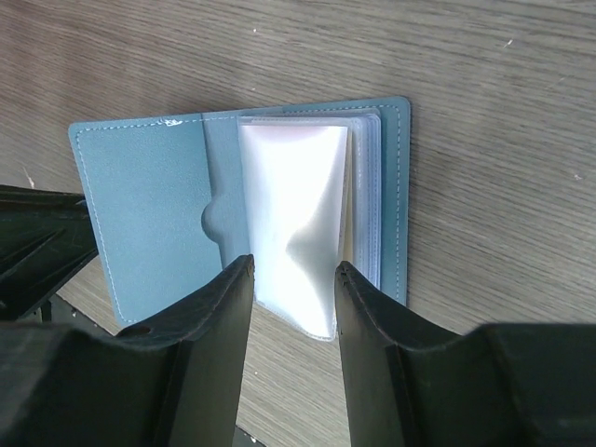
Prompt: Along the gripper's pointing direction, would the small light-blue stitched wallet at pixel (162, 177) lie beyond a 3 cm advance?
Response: yep

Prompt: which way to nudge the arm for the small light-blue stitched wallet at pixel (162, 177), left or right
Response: The small light-blue stitched wallet at pixel (162, 177)? left.

